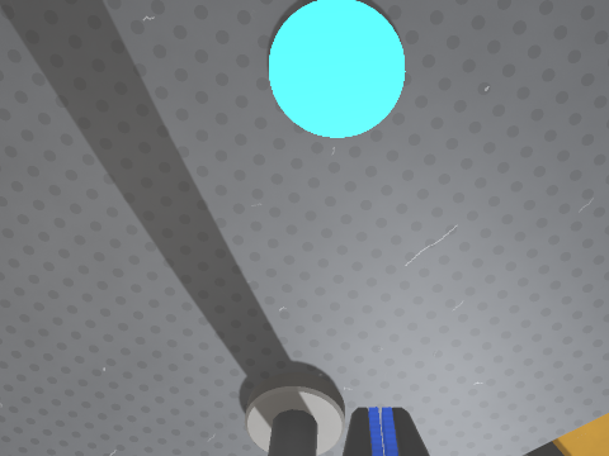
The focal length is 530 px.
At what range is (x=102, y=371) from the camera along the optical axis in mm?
481

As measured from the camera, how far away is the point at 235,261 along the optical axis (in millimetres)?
421

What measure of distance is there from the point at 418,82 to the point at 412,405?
293 mm

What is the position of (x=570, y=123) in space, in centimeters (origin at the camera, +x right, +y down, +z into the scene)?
(18.3, -7.2, 35.4)

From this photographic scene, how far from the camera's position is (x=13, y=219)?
0.416 meters

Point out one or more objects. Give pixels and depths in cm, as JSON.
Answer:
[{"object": "coaster", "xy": [336, 67], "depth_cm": 34.4}]

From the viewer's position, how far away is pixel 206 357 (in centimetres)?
46.8

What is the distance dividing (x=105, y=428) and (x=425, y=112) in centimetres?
41.1

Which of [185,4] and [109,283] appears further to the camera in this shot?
[109,283]

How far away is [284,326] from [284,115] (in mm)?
179

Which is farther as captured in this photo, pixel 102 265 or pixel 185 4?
pixel 102 265

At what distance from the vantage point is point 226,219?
405 millimetres

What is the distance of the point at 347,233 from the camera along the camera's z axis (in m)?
0.404

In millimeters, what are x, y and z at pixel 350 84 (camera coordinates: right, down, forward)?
(31, -95, 348)

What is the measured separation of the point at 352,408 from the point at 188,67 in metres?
0.325

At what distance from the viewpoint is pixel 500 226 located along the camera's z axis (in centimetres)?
39.3

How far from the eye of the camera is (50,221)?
0.414 meters
